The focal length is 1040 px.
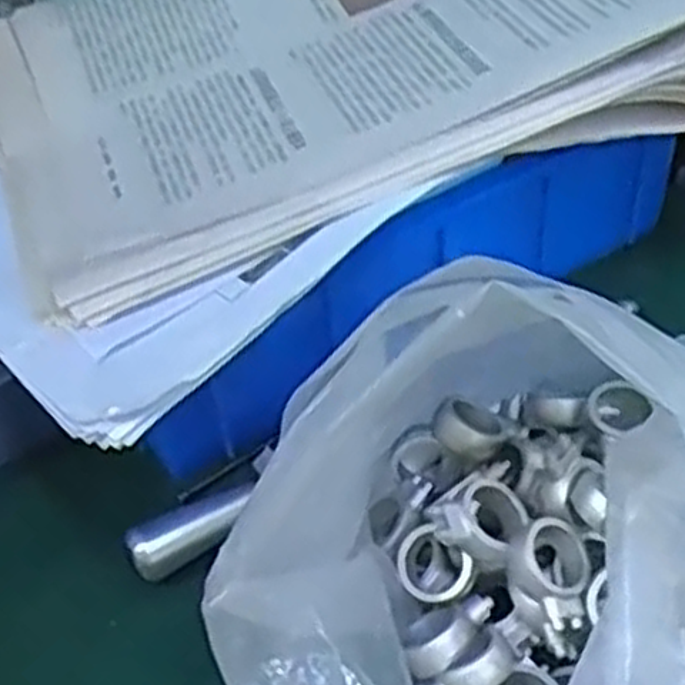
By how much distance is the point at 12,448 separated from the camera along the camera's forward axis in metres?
0.449

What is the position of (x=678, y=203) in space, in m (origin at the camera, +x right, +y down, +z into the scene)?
(0.169, -0.070, 0.523)

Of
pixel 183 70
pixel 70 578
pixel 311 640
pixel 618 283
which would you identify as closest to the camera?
pixel 311 640

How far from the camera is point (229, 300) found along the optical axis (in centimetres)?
35.5

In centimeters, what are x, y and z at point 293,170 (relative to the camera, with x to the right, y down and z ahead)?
(-1.8, -6.3, 38.5)

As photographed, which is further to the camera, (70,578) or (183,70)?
(183,70)

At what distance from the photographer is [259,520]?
26.8cm

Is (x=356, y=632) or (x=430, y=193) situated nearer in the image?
(x=356, y=632)

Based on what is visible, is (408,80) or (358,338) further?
(408,80)

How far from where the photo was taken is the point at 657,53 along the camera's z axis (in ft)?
1.258

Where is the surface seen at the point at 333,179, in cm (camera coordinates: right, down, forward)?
(-0.3, -5.9, 38.0)

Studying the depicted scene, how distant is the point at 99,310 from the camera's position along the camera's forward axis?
1.183ft

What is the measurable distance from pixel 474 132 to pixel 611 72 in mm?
55

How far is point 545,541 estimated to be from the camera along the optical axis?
0.332 metres

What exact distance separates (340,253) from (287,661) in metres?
0.143

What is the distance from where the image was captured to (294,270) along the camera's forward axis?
0.356 m

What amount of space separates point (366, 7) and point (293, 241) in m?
0.145

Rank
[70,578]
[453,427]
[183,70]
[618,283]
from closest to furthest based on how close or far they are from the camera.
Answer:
[453,427] → [70,578] → [183,70] → [618,283]

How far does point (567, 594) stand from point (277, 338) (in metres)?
0.135

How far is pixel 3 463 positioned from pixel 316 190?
0.188m

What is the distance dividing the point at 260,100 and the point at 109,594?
0.201 metres

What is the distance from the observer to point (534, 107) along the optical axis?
0.380m

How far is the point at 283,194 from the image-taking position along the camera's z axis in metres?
0.377
